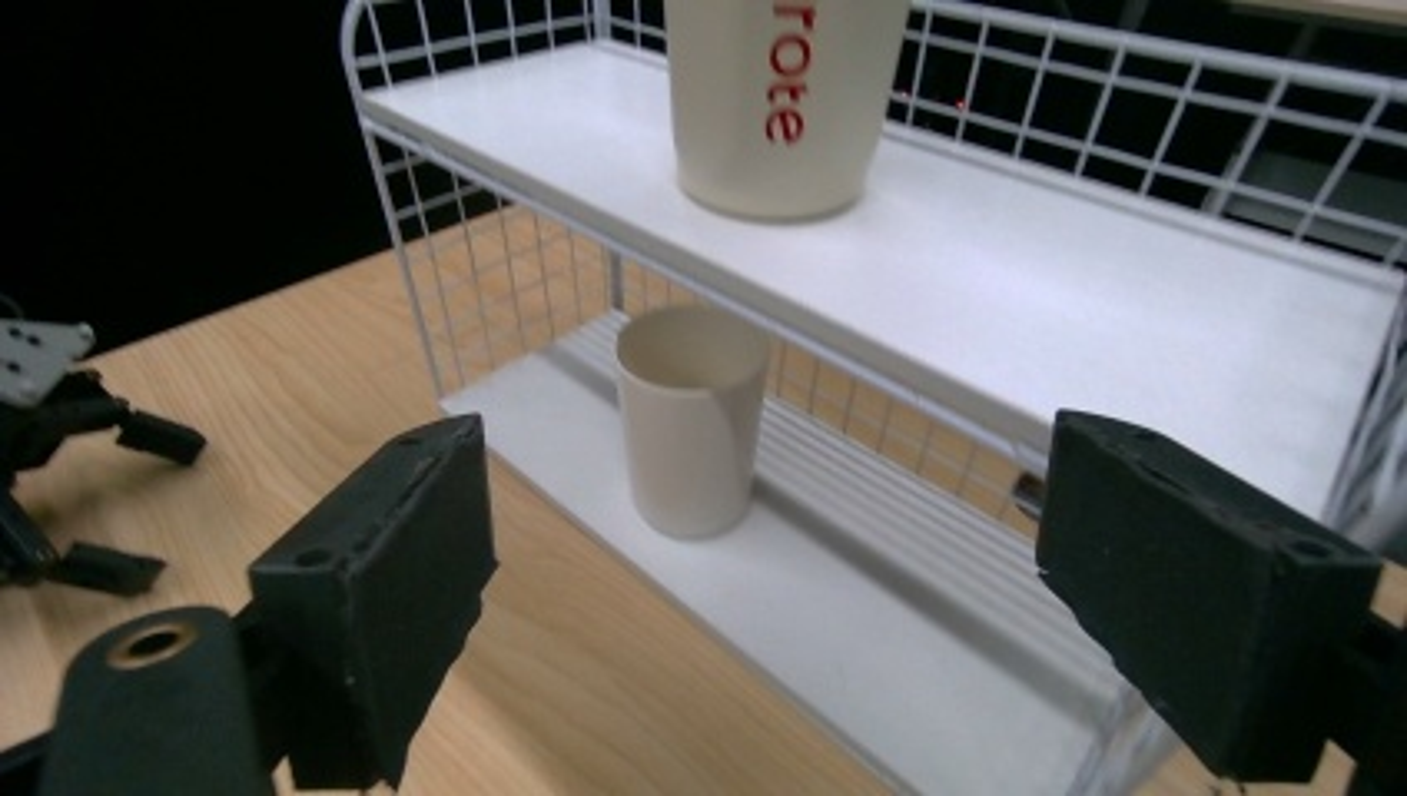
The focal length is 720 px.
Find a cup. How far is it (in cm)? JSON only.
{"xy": [691, 353], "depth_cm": 36.6}
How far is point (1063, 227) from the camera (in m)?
0.25
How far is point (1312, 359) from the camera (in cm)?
19.1
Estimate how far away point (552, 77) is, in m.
0.36
